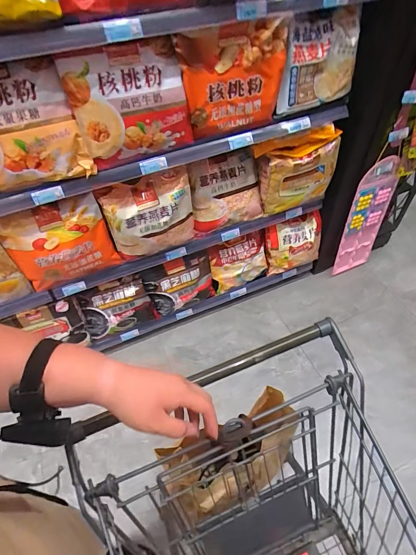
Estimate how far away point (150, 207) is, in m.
1.103
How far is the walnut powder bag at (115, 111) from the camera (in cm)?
87.4
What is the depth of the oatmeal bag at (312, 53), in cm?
93.7
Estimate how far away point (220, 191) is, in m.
1.196
